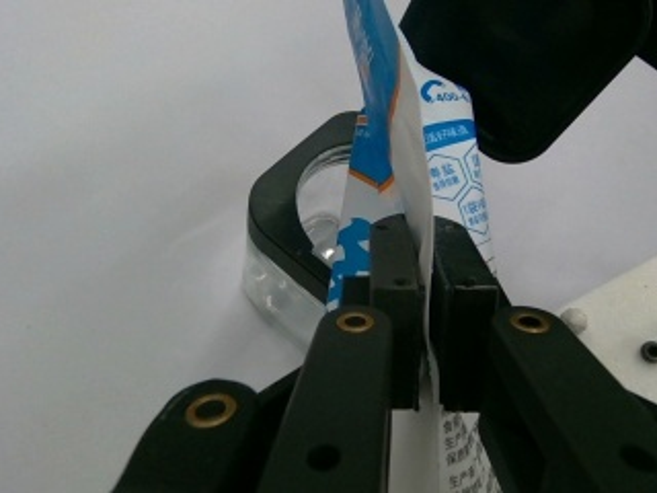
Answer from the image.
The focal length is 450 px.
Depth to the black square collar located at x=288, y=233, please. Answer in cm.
Roughly 15.1 centimetres from the viewpoint.

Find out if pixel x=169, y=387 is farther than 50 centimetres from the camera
no

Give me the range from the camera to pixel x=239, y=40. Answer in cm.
Around 29.9 centimetres.

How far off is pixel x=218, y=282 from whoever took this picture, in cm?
Estimated at 22.4 centimetres.

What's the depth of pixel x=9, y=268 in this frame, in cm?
Maybe 20.9 centimetres.

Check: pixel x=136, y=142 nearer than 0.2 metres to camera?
no

